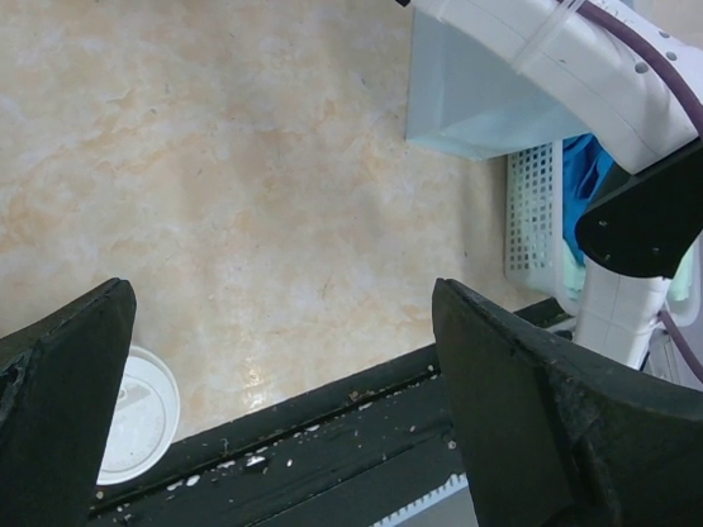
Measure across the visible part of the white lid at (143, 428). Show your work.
True span: about 7.6 cm
Opposite edges: (131, 478), (160, 359)
Apparent span = sqrt((160 - 131)^2 + (478 - 359)^2) = 122 px
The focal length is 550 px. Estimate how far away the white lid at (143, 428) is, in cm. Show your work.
Depth = focal length * true span / apparent span = 550 * 7.6 / 122 = 34.3 cm
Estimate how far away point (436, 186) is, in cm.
64.1
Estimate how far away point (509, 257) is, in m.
0.66
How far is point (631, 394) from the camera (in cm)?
7.3
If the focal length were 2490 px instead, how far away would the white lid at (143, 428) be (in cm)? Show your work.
Depth = focal length * true span / apparent span = 2490 * 7.6 / 122 = 155.1 cm
